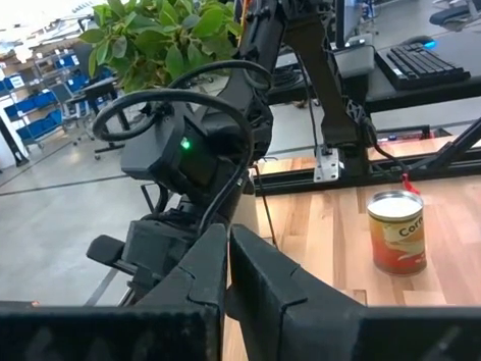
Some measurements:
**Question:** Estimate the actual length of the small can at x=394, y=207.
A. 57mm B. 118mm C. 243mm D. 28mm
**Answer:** B

